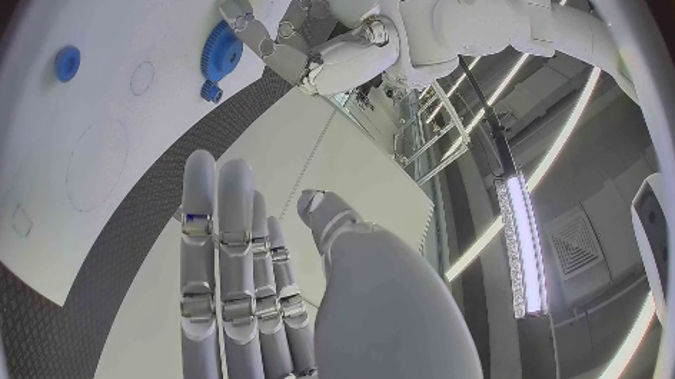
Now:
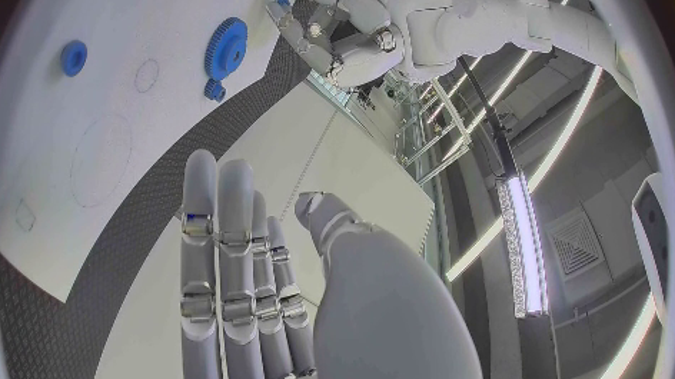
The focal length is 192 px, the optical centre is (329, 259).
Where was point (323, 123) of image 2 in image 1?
[322, 123]
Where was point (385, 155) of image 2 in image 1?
[384, 155]
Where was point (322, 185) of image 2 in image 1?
[322, 184]
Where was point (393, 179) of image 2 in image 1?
[392, 179]
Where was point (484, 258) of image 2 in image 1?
[483, 257]
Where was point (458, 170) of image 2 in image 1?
[457, 170]
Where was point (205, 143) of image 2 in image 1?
[202, 145]
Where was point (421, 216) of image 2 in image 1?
[420, 216]
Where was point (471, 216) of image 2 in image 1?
[470, 216]
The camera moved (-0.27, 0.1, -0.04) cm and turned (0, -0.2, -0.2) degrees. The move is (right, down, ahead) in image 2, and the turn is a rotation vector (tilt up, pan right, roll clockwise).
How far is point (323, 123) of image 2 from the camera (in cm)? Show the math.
In image 1: (322, 123)
Lens distortion: too large to triangulate
Estimated depth ≈ 100.3 cm
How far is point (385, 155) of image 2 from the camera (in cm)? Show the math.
In image 1: (384, 155)
Lens distortion: too large to triangulate
Estimated depth ≈ 111.1 cm
